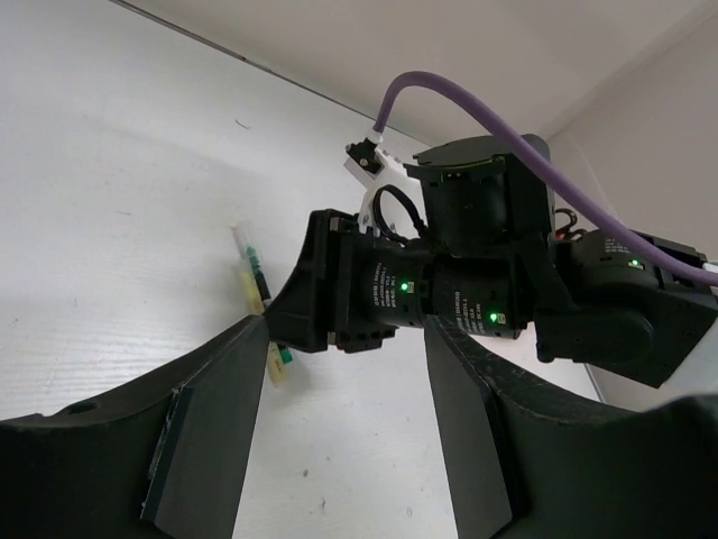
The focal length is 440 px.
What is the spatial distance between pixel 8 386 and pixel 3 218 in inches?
4.69

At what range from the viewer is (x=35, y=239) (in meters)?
0.304

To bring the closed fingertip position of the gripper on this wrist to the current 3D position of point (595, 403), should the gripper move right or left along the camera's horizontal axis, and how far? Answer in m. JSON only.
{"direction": "right", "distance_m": 0.045}

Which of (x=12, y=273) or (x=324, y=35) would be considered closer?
(x=12, y=273)

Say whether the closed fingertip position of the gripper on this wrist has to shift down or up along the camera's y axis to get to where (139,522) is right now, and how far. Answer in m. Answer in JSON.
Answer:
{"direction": "down", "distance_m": 0.023}

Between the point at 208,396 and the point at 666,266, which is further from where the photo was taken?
the point at 666,266

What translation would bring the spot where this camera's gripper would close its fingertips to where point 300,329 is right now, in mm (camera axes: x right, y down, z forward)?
(-38, 22, 163)

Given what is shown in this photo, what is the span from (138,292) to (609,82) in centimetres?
83.6

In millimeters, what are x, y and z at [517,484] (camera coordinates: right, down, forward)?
(23, 30, 64)

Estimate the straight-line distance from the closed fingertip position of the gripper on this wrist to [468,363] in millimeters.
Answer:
59

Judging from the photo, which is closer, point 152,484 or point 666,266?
point 152,484

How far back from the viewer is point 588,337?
219 mm

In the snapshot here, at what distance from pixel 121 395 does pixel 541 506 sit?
74mm

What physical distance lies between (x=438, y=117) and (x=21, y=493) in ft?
2.604

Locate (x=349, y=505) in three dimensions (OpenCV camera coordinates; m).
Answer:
(-0.010, 0.184, 0.350)

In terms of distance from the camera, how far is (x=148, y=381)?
3.51 inches

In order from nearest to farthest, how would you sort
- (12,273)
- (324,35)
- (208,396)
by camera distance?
1. (208,396)
2. (12,273)
3. (324,35)

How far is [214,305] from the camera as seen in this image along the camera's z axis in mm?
365

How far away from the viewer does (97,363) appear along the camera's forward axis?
0.290 m

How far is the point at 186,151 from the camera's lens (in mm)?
429

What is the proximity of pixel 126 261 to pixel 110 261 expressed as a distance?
0.036 ft

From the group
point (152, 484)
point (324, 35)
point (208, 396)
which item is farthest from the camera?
point (324, 35)

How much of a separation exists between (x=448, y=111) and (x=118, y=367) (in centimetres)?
65.6

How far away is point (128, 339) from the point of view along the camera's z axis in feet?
1.015

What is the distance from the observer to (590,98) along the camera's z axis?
80.1 centimetres

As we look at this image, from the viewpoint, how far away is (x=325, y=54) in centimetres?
60.8

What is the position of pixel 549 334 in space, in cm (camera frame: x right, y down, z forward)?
(9.8, 3.0, 22.9)
